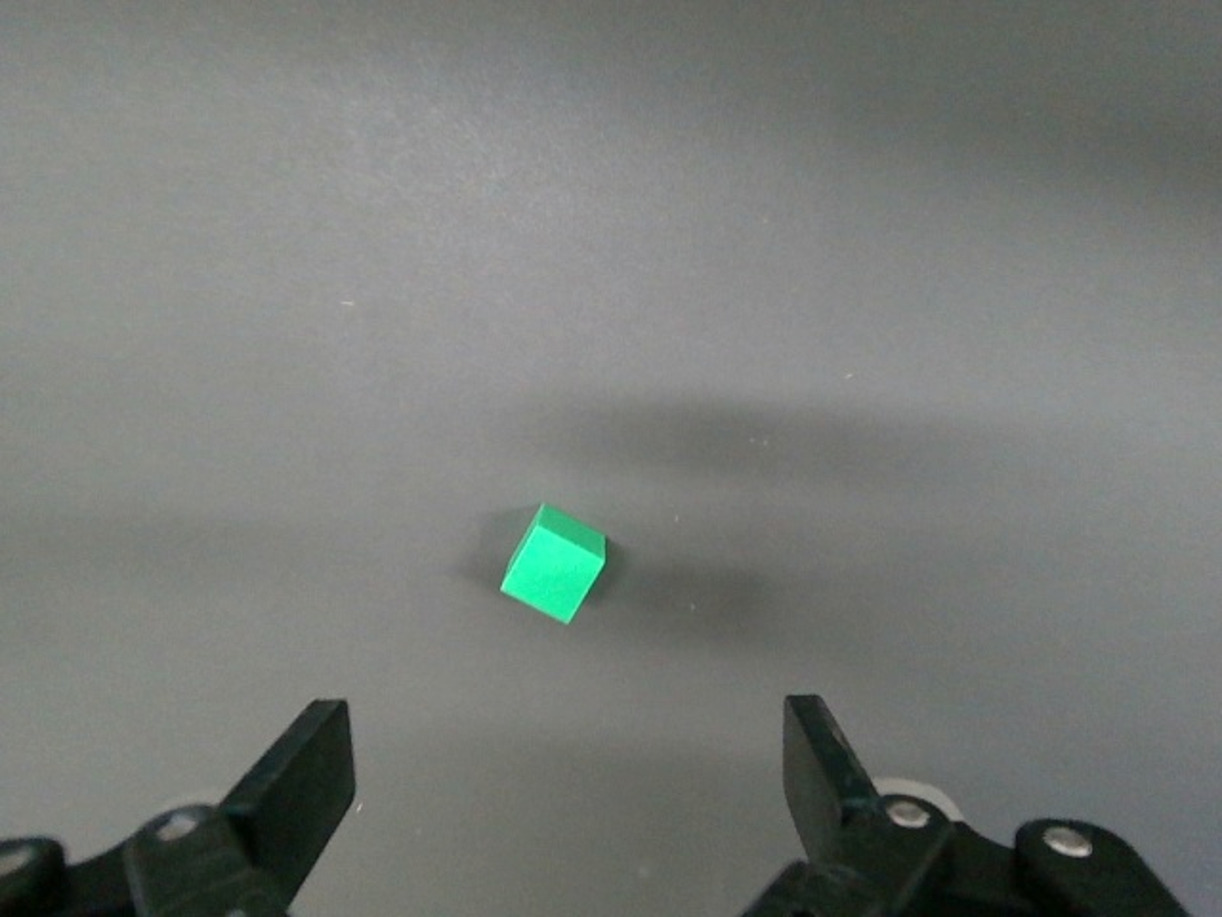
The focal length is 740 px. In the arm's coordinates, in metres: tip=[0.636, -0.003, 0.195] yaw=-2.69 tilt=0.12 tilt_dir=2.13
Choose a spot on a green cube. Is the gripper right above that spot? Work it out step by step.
Green cube: pixel (552, 566)
Going straight down, the gripper lands at: (589, 512)
Error right in the picture ≈ -0.016 m
Error up in the picture ≈ -0.015 m
Picture right, in the arm's axes = (cos(yaw), sin(yaw)) = (cos(-2.69), sin(-2.69)) = (-0.900, -0.436)
Picture up, in the arm's axes = (-sin(yaw), cos(yaw)) = (0.436, -0.900)
Move = error right × picture right + error up × picture up = -0.016 × (-0.900, -0.436) + (-0.015) × (0.436, -0.900) = (0.008, 0.020) m
New position = tip + move = (0.636, -0.003) + (0.008, 0.020) = (0.644, 0.017) m
Distance to move = √(0.008² + 0.020²) = 0.022 m
Lined up (within 0.02 m)? 0.022 ≥ 0.02, so no
